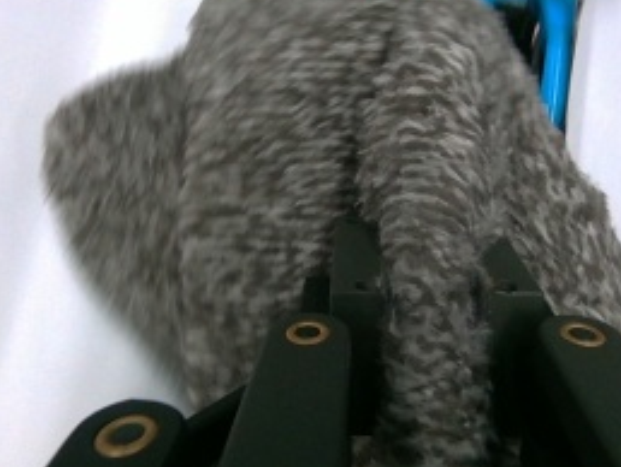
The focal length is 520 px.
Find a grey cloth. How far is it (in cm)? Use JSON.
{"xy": [338, 167], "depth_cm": 11.0}
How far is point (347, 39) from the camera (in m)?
0.125
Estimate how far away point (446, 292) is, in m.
0.081
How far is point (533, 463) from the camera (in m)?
0.074
